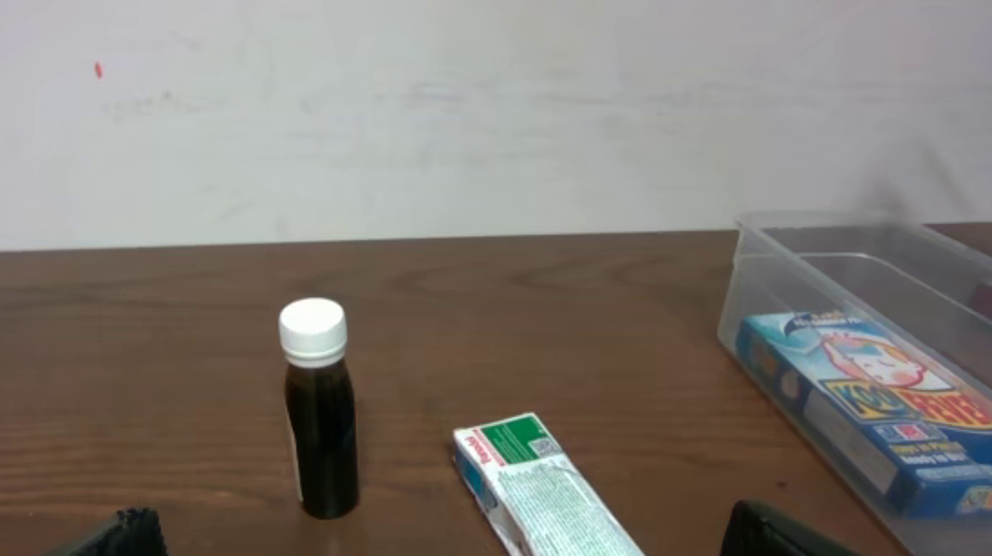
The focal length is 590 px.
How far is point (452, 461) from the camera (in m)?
0.344
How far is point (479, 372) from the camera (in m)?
0.419
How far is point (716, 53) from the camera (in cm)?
55.2
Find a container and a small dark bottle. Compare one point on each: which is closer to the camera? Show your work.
Container: pixel (866, 268), depth ≈ 43.0 cm
Small dark bottle: pixel (311, 322), depth ≈ 25.8 cm
Compare the depths: 25.8 < 43.0
Closer: small dark bottle
